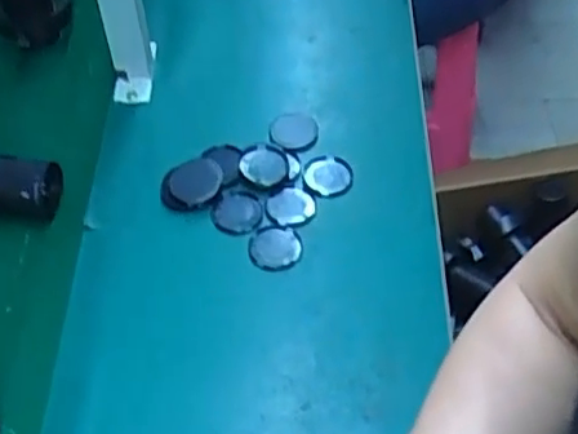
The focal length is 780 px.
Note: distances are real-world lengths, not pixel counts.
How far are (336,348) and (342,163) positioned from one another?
0.208 metres

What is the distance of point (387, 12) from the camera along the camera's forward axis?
3.474ft

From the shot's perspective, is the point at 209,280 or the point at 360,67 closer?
the point at 209,280

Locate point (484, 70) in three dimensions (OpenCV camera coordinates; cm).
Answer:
(43.3, -32.4, 175.4)

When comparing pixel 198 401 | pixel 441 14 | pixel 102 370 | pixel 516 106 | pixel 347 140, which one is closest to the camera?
pixel 198 401

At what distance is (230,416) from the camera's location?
0.640 metres

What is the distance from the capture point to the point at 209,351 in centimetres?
67.9

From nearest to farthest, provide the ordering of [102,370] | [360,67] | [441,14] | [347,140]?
[102,370] < [347,140] < [360,67] < [441,14]

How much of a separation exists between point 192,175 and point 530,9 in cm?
121.9

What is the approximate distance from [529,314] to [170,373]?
36.5 centimetres

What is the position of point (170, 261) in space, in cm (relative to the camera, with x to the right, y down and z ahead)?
(-11.2, 4.2, 73.6)

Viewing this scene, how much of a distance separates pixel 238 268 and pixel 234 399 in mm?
130

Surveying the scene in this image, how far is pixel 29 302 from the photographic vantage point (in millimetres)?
1359

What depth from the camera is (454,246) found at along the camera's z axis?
125.0 cm

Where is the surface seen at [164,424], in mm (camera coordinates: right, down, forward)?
(-106, 176, 657)

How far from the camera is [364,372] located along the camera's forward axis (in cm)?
66.0

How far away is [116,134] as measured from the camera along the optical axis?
0.878 meters

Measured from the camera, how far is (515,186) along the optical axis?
1234 mm

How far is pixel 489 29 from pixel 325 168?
1.039 metres

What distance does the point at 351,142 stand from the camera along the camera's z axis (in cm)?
82.6

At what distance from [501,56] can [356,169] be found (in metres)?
1.094

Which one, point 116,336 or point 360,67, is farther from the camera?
point 360,67

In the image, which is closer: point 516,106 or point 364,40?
point 364,40
